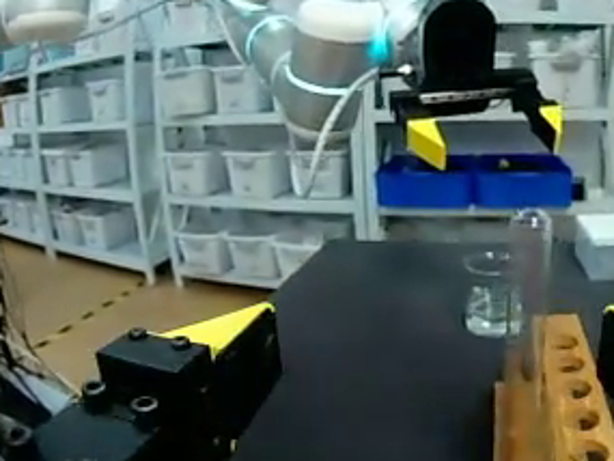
**Question:** How far apart, point to point, are the surface at <455, 1> and the surface at <194, 82>? No need to be exact.
**Answer:** roughly 2.0 m

**Question:** Has the surface at <104, 37> got more than 4.6 m of space between it and the camera? (yes/no)
**Answer:** no

**Question:** How far away from the viewer does the surface at <149, 240> sit? No need to be exact.
**Answer:** roughly 2.7 m

**Question:** Estimate the extra distance from the camera to the surface at <259, 143> compared with the surface at <194, 82>. No need to be exact.
**Answer:** roughly 0.5 m

**Question:** Hey, which is nearer the camera, the surface at <102, 231> or the surface at <554, 410>?
**Answer:** the surface at <554, 410>

**Question:** Could you work out the distance between the surface at <149, 240> and the surface at <102, 231>? No need to be exact.
**Answer:** roughly 0.4 m

